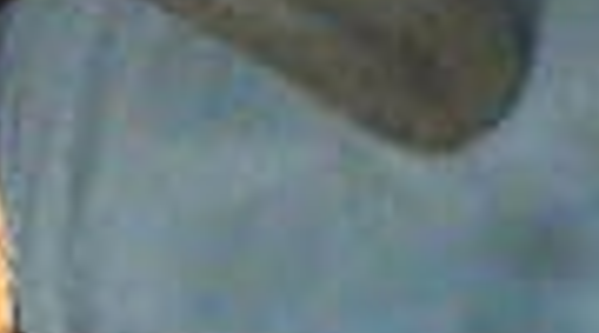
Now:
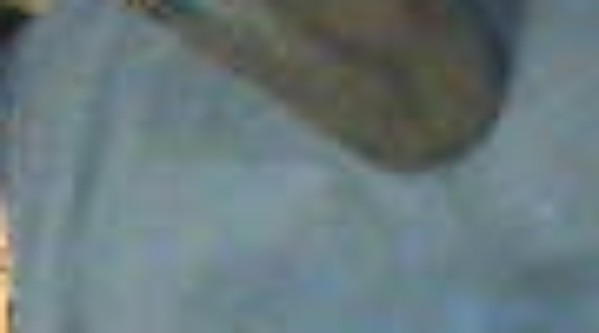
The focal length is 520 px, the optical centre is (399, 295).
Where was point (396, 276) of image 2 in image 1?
[412, 261]
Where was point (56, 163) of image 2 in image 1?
[51, 148]
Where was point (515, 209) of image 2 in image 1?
[534, 192]
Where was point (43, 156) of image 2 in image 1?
[36, 139]
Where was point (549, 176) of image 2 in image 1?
[568, 158]
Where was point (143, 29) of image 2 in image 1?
[134, 4]
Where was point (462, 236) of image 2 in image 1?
[480, 220]
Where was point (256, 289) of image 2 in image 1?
[268, 275]
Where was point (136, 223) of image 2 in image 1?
[139, 208]
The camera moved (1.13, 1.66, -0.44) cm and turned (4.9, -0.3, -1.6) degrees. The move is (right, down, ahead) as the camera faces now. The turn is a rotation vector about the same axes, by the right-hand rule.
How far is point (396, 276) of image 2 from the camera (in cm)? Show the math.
Match in image 1: (412, 261)
Lens distortion: small
Without the rotation = (412, 261) rotated by (-4.9, 0.3, 1.6) degrees = (415, 306)
Disparity in y = 306 - 276 = 30 px
Pixels from centre = 306 - 295 = 11 px
Depth = (focal length · move down - pixels from centre · move ahead) / disparity = (520 · 1.66 - 11 · (-0.44)) / 30 = (863.2 - (-4.84)) / 30 = 868.04 / 30 = 28.9 cm
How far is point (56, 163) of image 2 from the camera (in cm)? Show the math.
Match in image 1: (51, 148)
Lens distortion: too large to triangulate
Depth ≈ 42.4 cm
